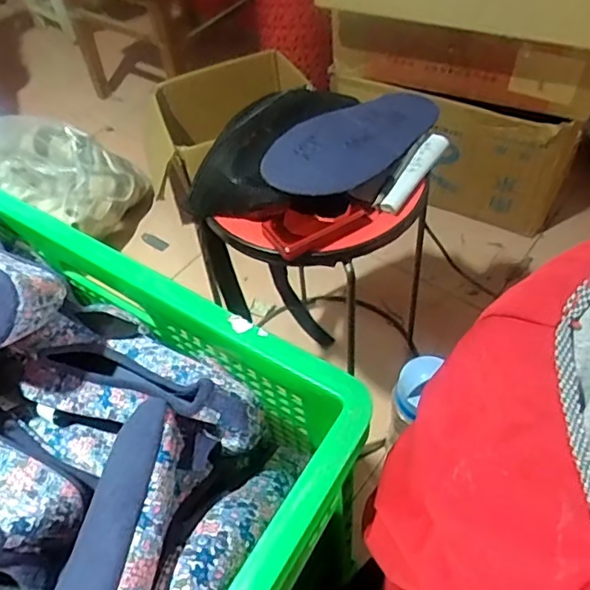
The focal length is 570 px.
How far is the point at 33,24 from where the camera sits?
7.016ft

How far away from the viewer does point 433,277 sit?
121.3 cm

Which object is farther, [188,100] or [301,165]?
[188,100]

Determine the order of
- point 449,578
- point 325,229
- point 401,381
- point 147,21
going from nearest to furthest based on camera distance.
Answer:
point 449,578, point 325,229, point 401,381, point 147,21

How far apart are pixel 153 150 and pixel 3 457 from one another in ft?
3.268

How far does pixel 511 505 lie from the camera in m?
0.299

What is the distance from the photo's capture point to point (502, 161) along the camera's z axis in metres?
1.124

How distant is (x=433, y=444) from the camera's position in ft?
1.207

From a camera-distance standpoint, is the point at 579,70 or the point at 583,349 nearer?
the point at 583,349

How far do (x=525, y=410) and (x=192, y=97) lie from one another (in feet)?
4.429

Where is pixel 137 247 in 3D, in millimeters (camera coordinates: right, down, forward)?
(-377, -114, 1360)

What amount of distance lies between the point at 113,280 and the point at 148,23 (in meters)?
1.138

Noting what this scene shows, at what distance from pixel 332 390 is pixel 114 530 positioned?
187 mm

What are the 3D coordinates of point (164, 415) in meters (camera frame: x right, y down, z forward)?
(-0.098, 0.091, 0.427)

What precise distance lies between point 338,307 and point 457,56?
20.71 inches

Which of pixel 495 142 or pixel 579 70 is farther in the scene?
pixel 495 142

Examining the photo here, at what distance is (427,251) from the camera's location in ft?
4.111

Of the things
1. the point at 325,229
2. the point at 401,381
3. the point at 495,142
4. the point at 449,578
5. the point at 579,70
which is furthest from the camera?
the point at 495,142

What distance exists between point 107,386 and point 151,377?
4.2 centimetres

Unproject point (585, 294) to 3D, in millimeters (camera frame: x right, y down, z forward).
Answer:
(129, 0, 249)

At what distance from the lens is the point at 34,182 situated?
4.001 ft

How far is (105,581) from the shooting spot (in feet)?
1.090

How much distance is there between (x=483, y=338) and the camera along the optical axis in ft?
1.069
